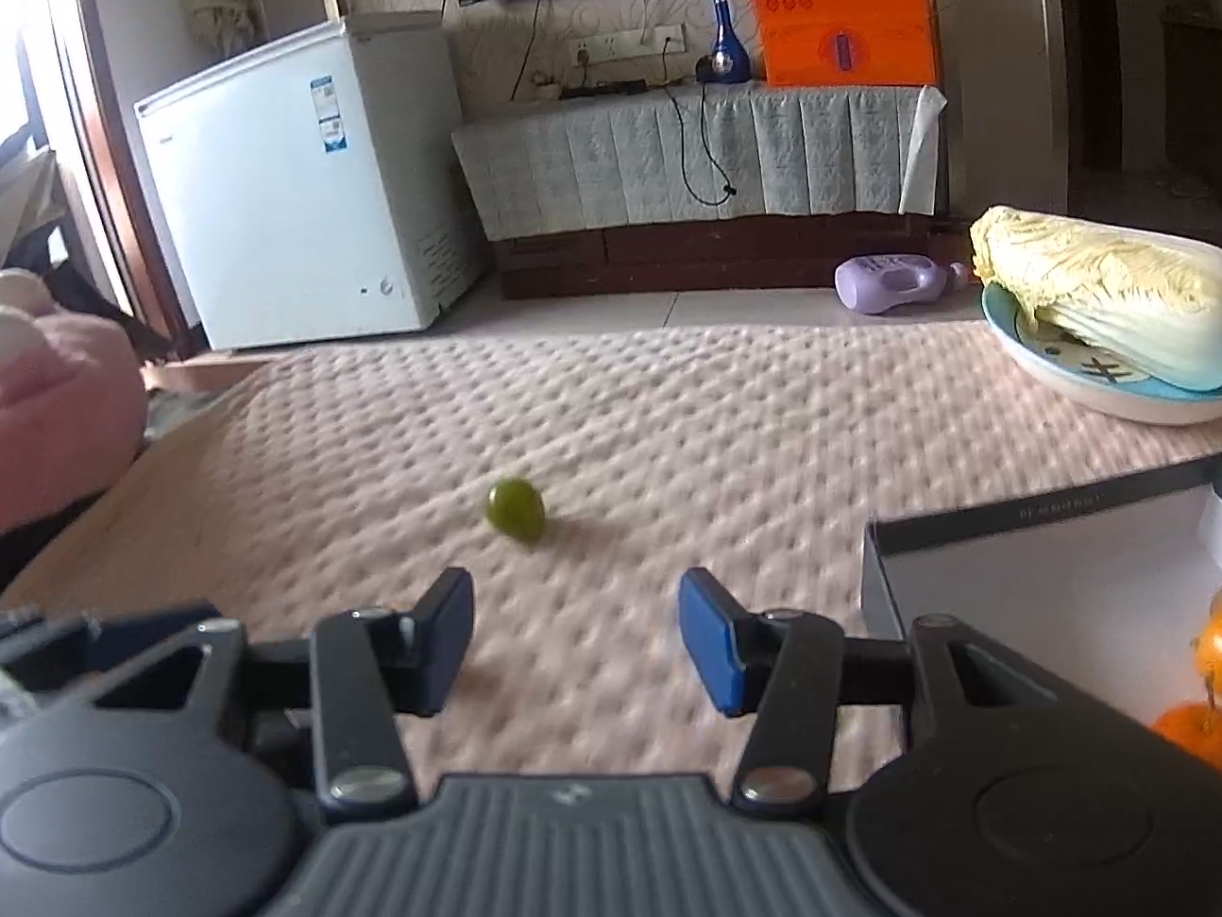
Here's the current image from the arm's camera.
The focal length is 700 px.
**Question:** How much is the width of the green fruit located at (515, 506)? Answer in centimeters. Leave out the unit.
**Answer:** 2.9

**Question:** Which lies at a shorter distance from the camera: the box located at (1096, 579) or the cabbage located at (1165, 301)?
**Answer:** box

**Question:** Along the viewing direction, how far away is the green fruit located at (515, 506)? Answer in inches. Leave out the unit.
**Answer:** 12.3

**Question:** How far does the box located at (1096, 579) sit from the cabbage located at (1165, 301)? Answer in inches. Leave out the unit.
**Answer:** 7.2

